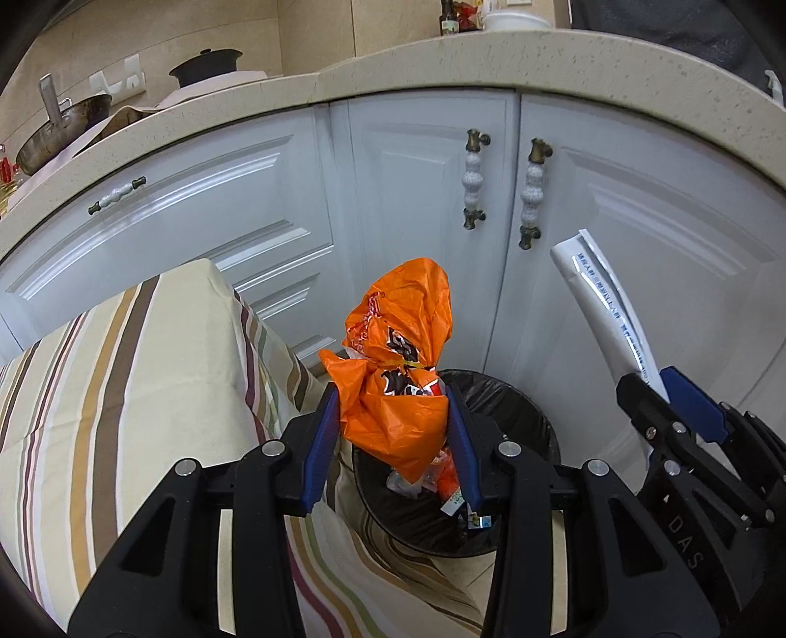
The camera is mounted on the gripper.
Would you mind estimating how wide the orange plastic bag at x=394, y=404 is?
=> 4.6 cm
Please tell me whether the orange plastic bag at x=394, y=404 or the striped cloth is farther from the camera.
=> the striped cloth
